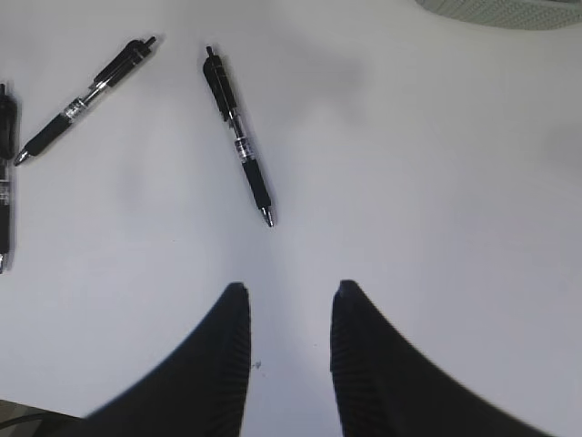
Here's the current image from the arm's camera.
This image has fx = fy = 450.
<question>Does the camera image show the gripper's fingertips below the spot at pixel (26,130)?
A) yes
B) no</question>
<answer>A)</answer>
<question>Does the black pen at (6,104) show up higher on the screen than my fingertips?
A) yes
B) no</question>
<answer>A)</answer>
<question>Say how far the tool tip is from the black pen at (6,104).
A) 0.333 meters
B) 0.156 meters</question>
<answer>A)</answer>
